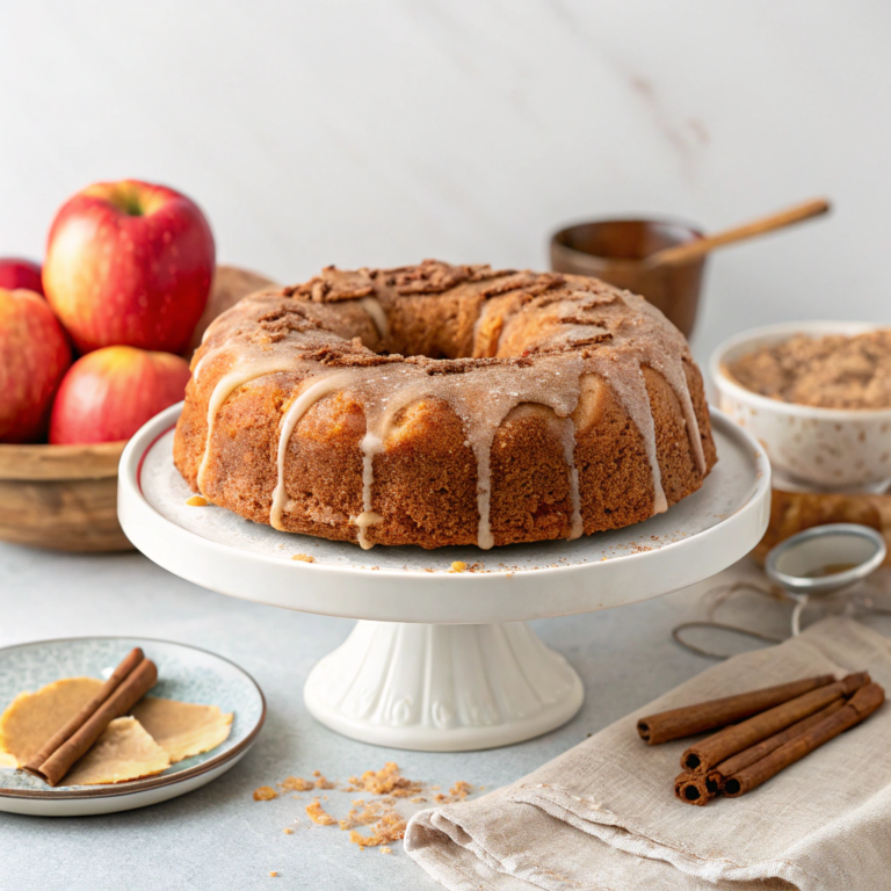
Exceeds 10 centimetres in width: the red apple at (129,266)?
no

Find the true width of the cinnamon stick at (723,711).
~1.1 centimetres

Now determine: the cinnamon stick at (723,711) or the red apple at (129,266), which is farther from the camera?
the red apple

